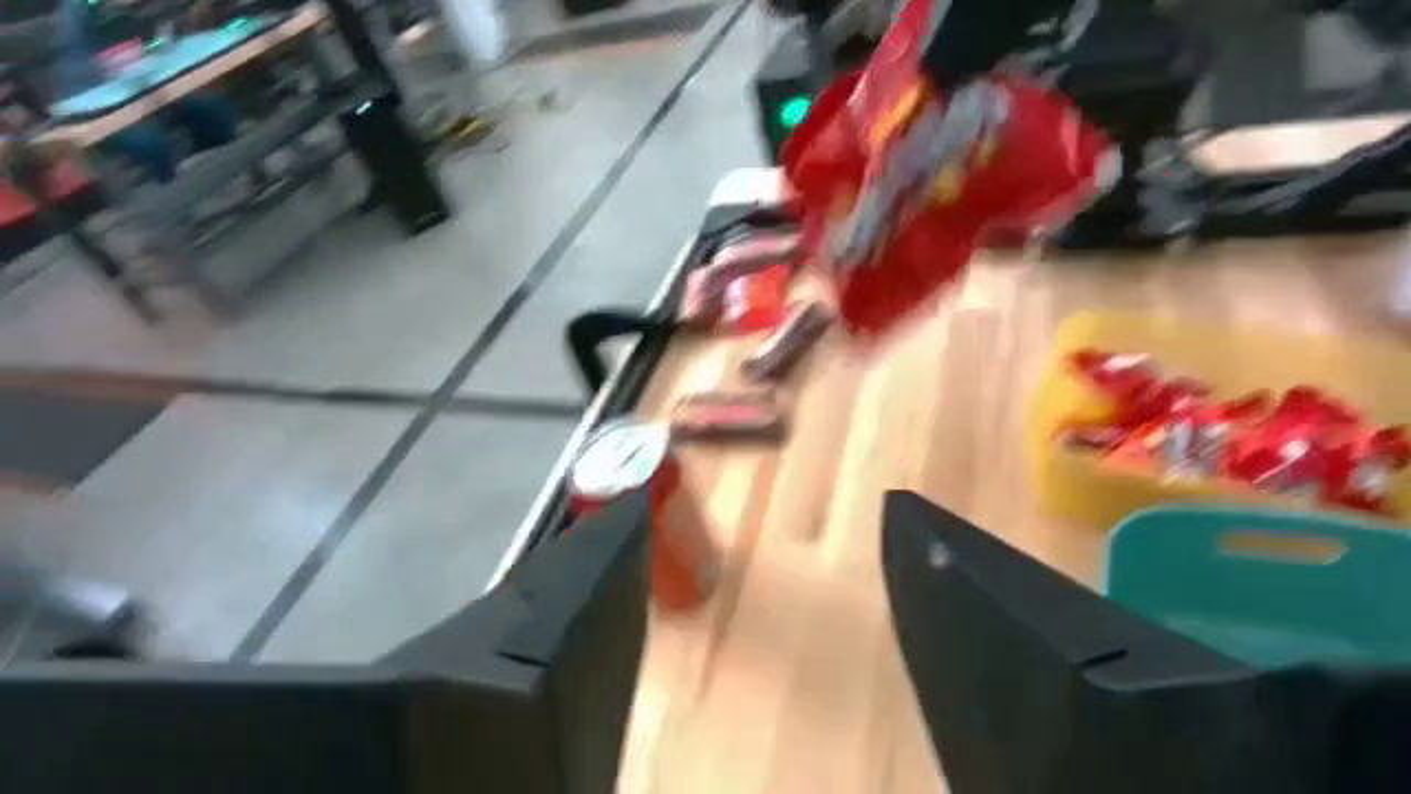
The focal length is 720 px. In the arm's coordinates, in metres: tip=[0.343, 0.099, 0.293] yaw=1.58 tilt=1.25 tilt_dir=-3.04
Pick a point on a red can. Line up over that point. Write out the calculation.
Red can: at (625, 462)
Where the gripper would land: below the picture
Error right in the picture ≈ -0.105 m
Error up in the picture ≈ 0.211 m
Picture right, in the arm's axes = (cos(yaw), sin(yaw)) = (cos(1.58), sin(1.58)) = (-0.009, 1.000)
Picture up, in the arm's axes = (-sin(yaw), cos(yaw)) = (-1.000, -0.009)
Move = error right · picture right + error up · picture up = -0.105 · (-0.009, 1.000) + 0.211 · (-1.000, -0.009) = (-0.210, -0.107) m
New position = tip + move = (0.343, 0.099) + (-0.210, -0.107) = (0.133, -0.008) m
Distance to move = √((-0.210)² + (-0.107)²) = 0.236 m
Lined up before the move (within 0.02 m)? 0.236 ≥ 0.02, so no
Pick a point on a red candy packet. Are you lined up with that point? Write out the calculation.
Red candy packet: at (1061, 153)
Where the gripper would land: below the picture
Error right in the picture ≈ 0.096 m
Error up in the picture ≈ 0.144 m
Picture right, in the arm's axes = (cos(yaw), sin(yaw)) = (cos(1.58), sin(1.58)) = (-0.009, 1.000)
Picture up, in the arm's axes = (-sin(yaw), cos(yaw)) = (-1.000, -0.009)
Move = error right · picture right + error up · picture up = 0.096 · (-0.009, 1.000) + 0.144 · (-1.000, -0.009) = (-0.145, 0.095) m
New position = tip + move = (0.343, 0.099) + (-0.145, 0.095) = (0.198, 0.194) m
Distance to move = √((-0.145)² + 0.095²) = 0.173 m
Lined up (within 0.02 m)? 0.173 ≥ 0.02, so no
